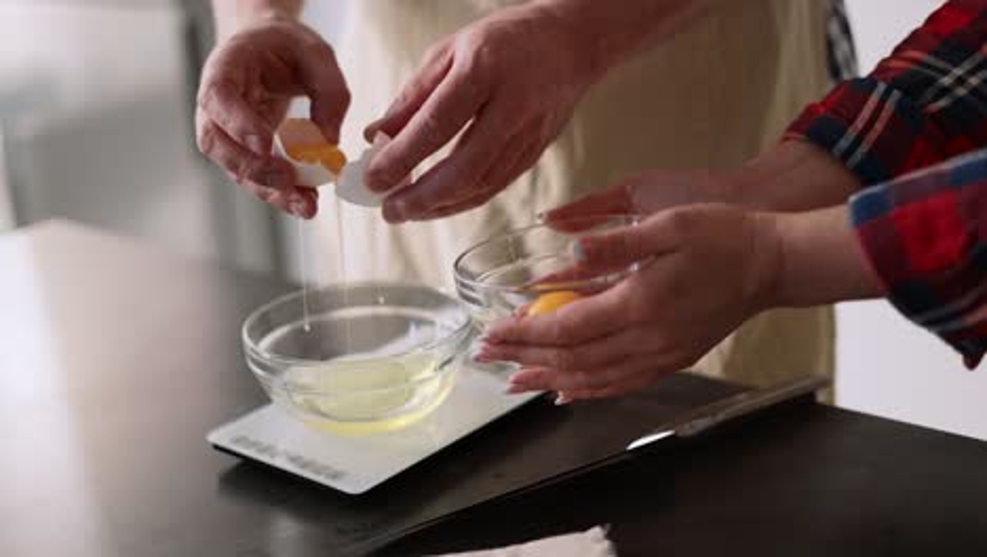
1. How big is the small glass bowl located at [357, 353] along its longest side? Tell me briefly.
Somewhere around 0.4 ft.
